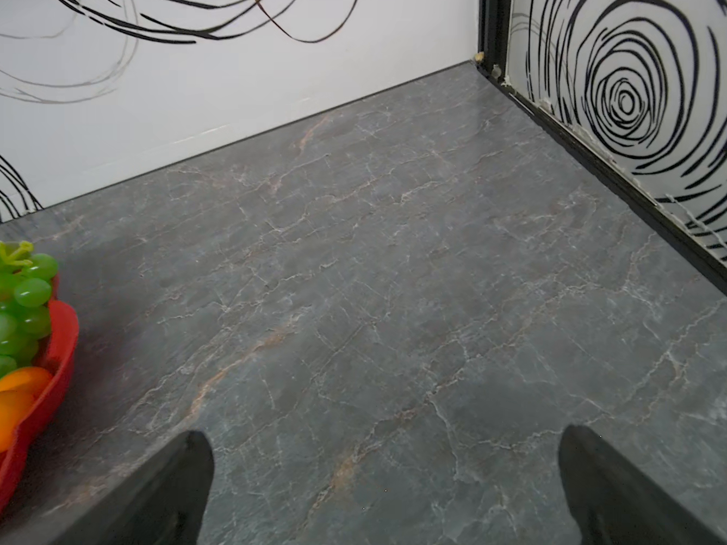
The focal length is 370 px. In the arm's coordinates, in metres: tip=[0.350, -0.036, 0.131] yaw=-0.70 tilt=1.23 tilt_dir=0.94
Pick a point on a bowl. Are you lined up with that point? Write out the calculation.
Bowl: pixel (64, 335)
Spot straight below the gripper: (433, 527)
Offset right in the image ≈ -0.239 m
Offset up in the image ≈ 0.098 m
Image right, in the arm's axes = (cos(yaw), sin(yaw)) = (cos(-0.70), sin(-0.70)) = (0.765, -0.644)
Image up, in the arm's axes = (-sin(yaw), cos(yaw)) = (0.644, 0.765)
Move = offset right × image right + offset up × image up = -0.239 × (0.765, -0.644) + 0.098 × (0.644, 0.765) = (-0.120, 0.229) m
Target = tip + move = (0.350, -0.036) + (-0.120, 0.229) = (0.230, 0.193) m
Distance to move = √((-0.120)² + 0.229²) = 0.259 m
Lined up (within 0.02 m)? 0.259 ≥ 0.02, so no
